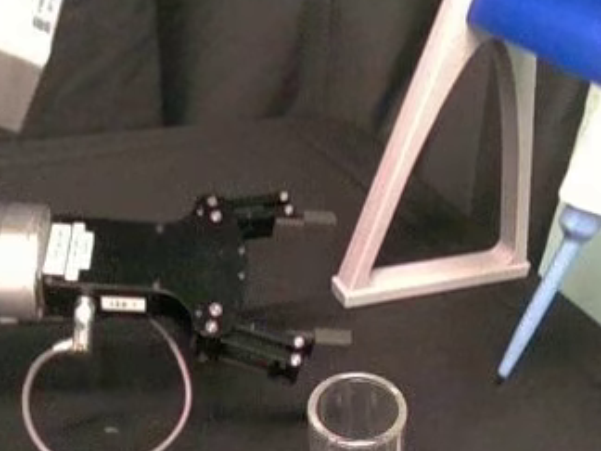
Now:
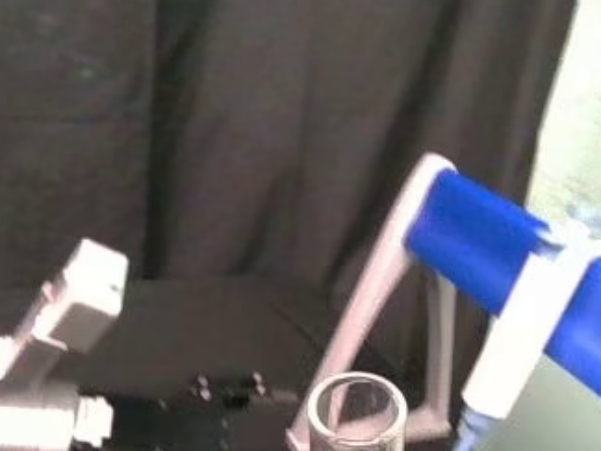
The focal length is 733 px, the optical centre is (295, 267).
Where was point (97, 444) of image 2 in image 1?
[73, 278]
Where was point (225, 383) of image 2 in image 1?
[242, 202]
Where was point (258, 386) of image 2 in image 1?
[286, 206]
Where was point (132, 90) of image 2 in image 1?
out of view
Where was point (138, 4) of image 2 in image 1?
out of view
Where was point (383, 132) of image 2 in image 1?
out of view
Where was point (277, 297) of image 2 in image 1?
[317, 139]
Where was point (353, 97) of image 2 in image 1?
out of view
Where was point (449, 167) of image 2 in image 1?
out of view
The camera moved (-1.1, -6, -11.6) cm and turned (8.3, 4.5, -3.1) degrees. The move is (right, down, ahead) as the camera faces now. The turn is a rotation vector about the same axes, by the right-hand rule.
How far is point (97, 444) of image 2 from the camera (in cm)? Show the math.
Same point in image 1: (73, 278)
Lens distortion: small
Corrected for the turn = (73, 278) rotated by (-8.3, -4.5, 3.1) degrees = (2, 373)
Parallax in x = 2 - 97 = -95 px
Pixels from centre = 2 - 295 = -293 px
Depth = (focal length * move right - pixels from centre * move ahead) / parallax = (733 * (-1.1) - (-293) * (-11.6)) / (-95) = (-806.3 - 3398.8) / (-95) = -4205.1 / (-95) = 44.3 cm
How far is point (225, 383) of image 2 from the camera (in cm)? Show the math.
Same point in image 1: (242, 202)
Lens distortion: small
Corrected for the turn = (242, 202) rotated by (-8.3, -4.5, 3.1) degrees = (185, 304)
Parallax in y = 304 - 383 = -79 px
Pixels from centre = 304 - 267 = 37 px
Depth = (focal length * move down - pixels from centre * move ahead) / parallax = (733 * (-6) - 37 * (-11.6)) / (-79) = (-4398 - (-429.2)) / (-79) = -3968.8 / (-79) = 50.2 cm
